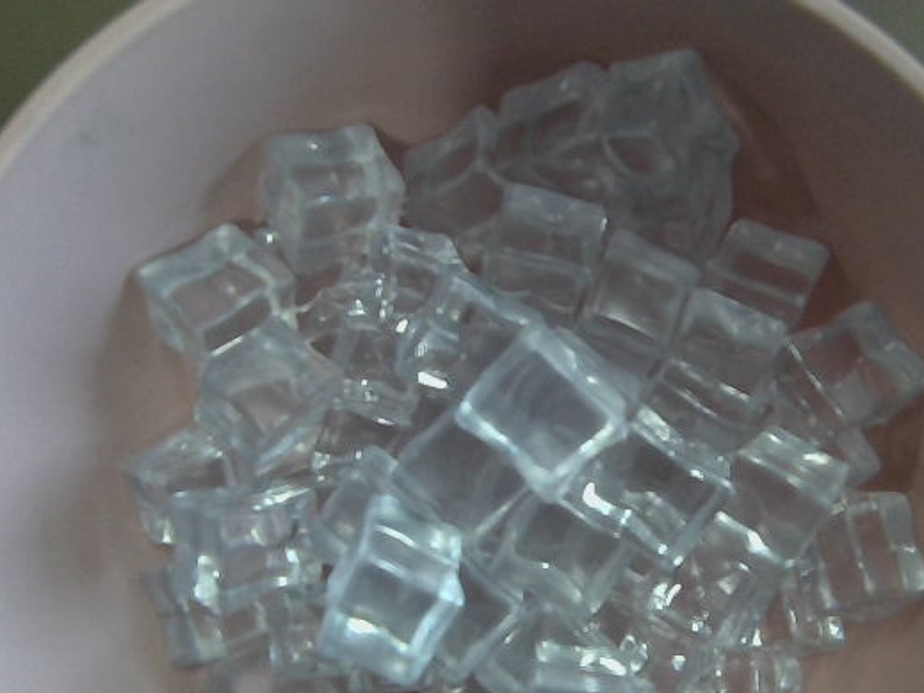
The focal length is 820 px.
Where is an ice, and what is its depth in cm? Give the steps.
Location: (219, 285)
Edge pixels: (152, 318), (281, 264)
Size in pixels = √((281 - 152)² + (318 - 264)²) = 140 px
Physical size ≈ 2.9 cm
Depth = focal length × physical size / size in pixels = 820 × 2.9 / 140 = 17.0 cm
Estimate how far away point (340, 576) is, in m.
0.149
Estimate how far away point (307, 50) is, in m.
0.144
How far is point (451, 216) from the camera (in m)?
0.176
